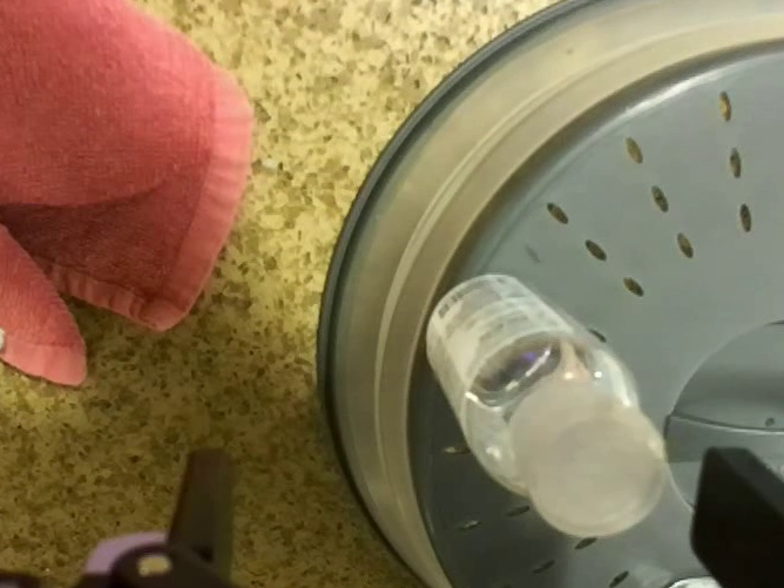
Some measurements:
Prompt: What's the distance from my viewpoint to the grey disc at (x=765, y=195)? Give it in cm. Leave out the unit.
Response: 22.4

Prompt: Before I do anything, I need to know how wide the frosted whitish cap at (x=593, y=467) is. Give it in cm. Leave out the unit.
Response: 2.8

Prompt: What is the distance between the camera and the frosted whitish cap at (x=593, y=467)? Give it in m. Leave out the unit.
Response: 0.147

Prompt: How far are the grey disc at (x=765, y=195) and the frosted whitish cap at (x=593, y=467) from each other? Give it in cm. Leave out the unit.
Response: 12.3

